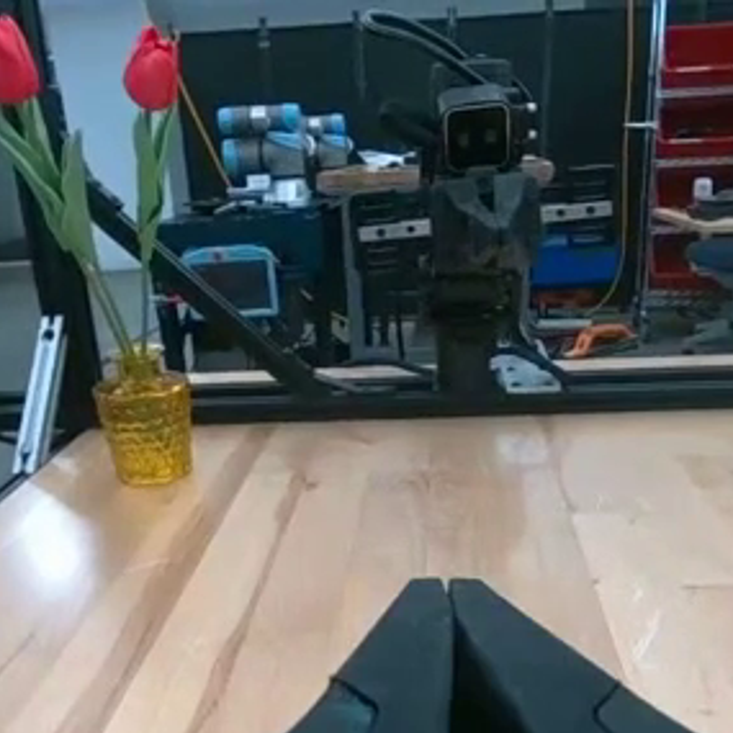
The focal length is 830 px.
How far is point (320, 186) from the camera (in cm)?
279.0
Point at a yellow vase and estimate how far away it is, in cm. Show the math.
Position in the image: (142, 397)
Edge pixels: (140, 356), (146, 485)
Size in pixels = sqrt((146 - 140)^2 + (485 - 356)^2) = 129 px
True size ≈ 9.9 cm
Depth = focal length * true size / size in pixels = 830 * 9.9 / 129 = 63.7 cm
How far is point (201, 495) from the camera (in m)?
0.62
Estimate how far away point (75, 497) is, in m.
0.63
